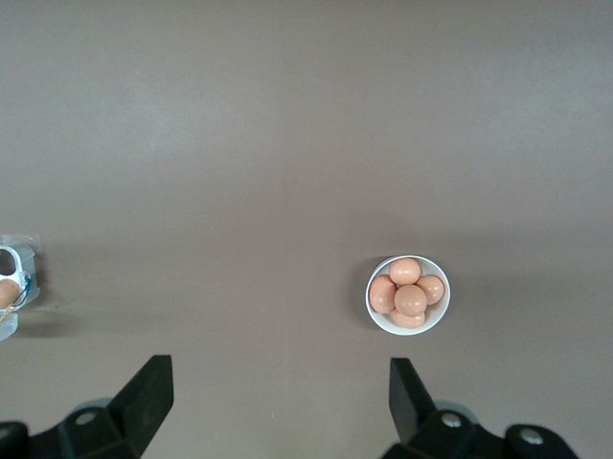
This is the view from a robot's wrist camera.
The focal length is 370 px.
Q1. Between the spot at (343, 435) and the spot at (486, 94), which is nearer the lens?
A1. the spot at (486, 94)

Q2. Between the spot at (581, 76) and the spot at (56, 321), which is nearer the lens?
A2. the spot at (581, 76)

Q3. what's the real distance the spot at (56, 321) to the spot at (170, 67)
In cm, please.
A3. approx. 43.5 centimetres

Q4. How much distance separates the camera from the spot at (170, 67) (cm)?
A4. approx. 51.3 centimetres

